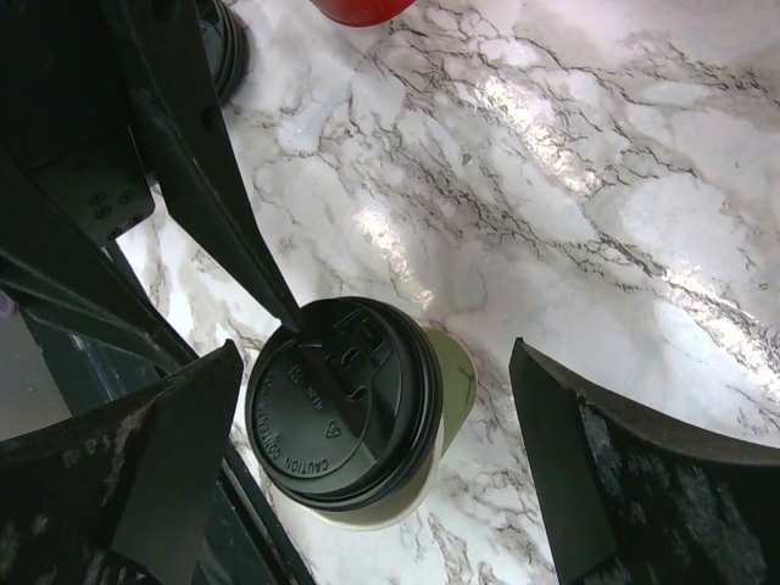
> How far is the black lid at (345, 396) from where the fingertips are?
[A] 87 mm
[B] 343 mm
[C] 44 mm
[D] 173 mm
C
